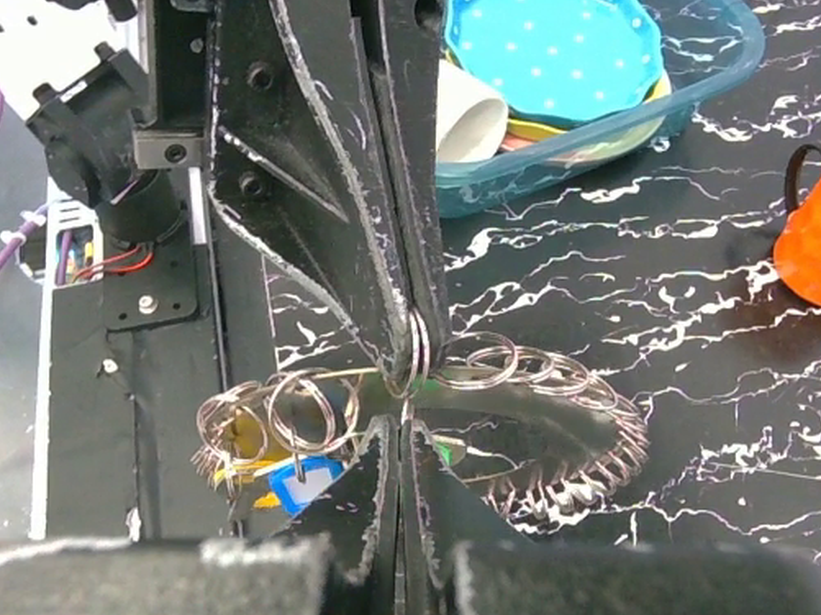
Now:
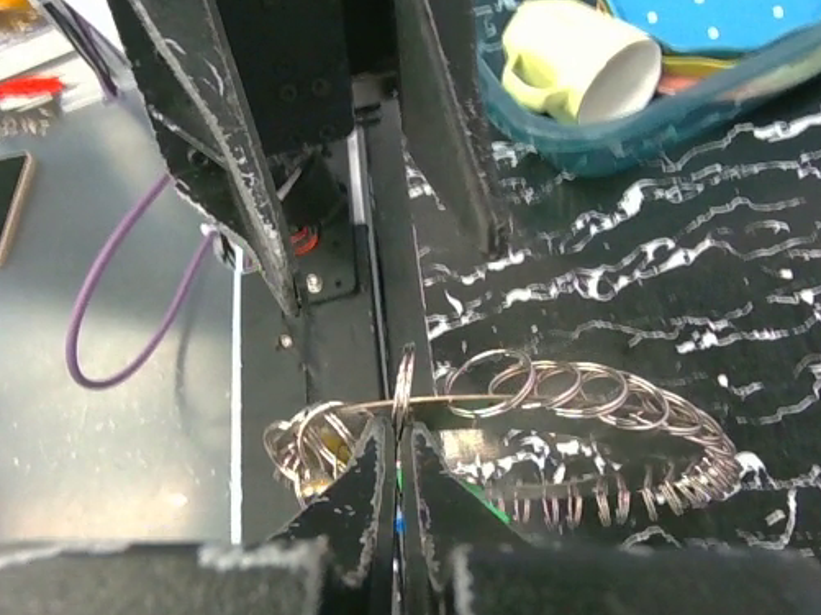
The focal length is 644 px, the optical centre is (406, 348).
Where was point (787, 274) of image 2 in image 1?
[615, 319]
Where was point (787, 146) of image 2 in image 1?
[607, 208]
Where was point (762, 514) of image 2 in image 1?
[610, 535]
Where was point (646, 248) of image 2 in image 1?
[494, 288]
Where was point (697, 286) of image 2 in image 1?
[541, 325]
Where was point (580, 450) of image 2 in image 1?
hidden
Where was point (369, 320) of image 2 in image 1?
[211, 348]
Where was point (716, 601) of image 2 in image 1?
on the gripper
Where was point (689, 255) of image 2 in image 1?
[532, 296]
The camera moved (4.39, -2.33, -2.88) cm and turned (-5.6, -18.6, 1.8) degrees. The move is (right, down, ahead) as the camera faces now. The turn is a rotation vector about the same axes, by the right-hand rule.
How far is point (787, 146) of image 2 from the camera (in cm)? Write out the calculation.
Match in image 1: (607, 208)
Lens distortion: small
With the camera's turn undone = (607, 208) rotated by (5.6, 18.6, -1.8) degrees = (877, 96)
Disparity in x = 877 − 787 = 90 px
Pixels from centre = 877 − 406 = 471 px
Depth = (focal length × move right − pixels from centre × move ahead) ÷ disparity = (644 × 4.39 − 471 × (-2.88)) ÷ 90 = (2827.16 − (-1356.48)) ÷ 90 = 4183.64 ÷ 90 = 46.5 cm
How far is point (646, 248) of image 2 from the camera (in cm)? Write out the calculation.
Match in image 1: (494, 288)
Lens distortion: small
With the camera's turn undone = (494, 288) rotated by (5.6, 18.6, -1.8) degrees = (725, 207)
Disparity in x = 725 − 646 = 79 px
Pixels from centre = 725 − 406 = 319 px
Depth = (focal length × move right − pixels from centre × move ahead) ÷ disparity = (644 × 4.39 − 319 × (-2.88)) ÷ 79 = (2827.16 − (-918.72)) ÷ 79 = 3745.88 ÷ 79 = 47.4 cm
